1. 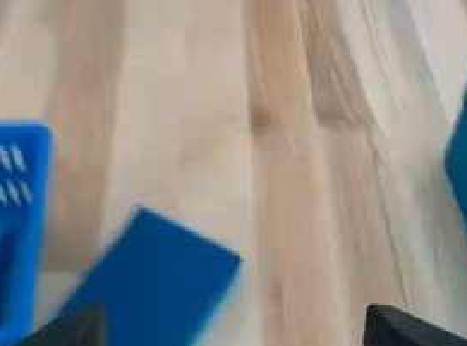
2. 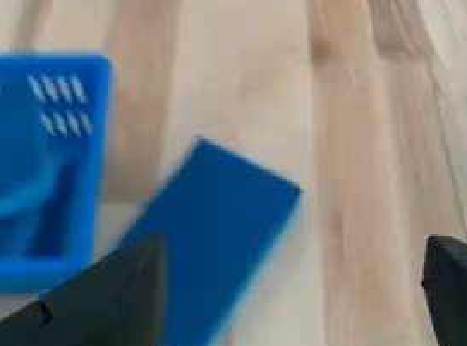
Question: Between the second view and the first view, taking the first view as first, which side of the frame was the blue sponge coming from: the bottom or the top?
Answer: the bottom

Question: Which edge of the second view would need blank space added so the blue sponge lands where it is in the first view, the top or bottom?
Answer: top

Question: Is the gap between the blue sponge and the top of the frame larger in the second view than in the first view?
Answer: no

